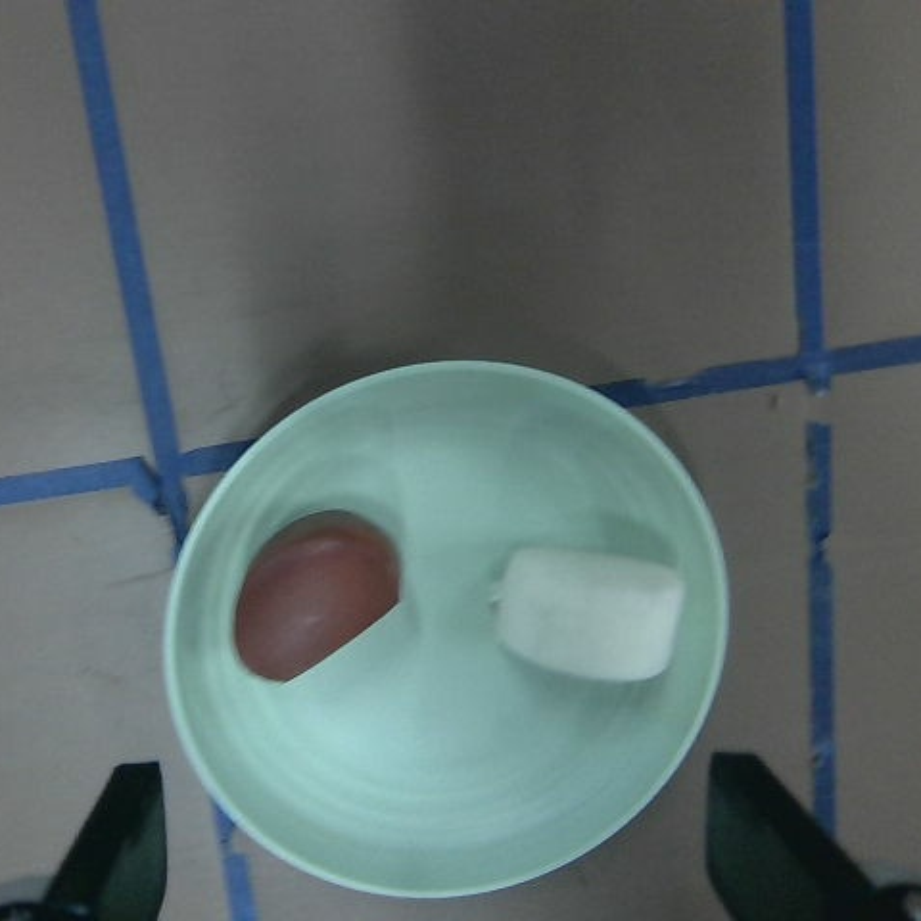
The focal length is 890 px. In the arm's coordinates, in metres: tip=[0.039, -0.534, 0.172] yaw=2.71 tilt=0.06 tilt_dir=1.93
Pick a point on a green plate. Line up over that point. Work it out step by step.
Green plate: at (421, 766)
Spot straight below the gripper: (383, 573)
Gap right in the picture ≈ 0.016 m
Gap up in the picture ≈ -0.090 m
Picture right, in the arm's axes = (cos(yaw), sin(yaw)) = (cos(2.71), sin(2.71)) = (-0.908, 0.418)
Picture up, in the arm's axes = (-sin(yaw), cos(yaw)) = (-0.418, -0.908)
Move = gap right × picture right + gap up × picture up = 0.016 × (-0.908, 0.418) + (-0.090) × (-0.418, -0.908) = (0.023, 0.088) m
Goal = tip + move = (0.039, -0.534) + (0.023, 0.088) = (0.062, -0.446) m
Length of the move = √(0.023² + 0.088²) = 0.091 m
Lined up already (within 0.02 m)? 0.091 ≥ 0.02, so no
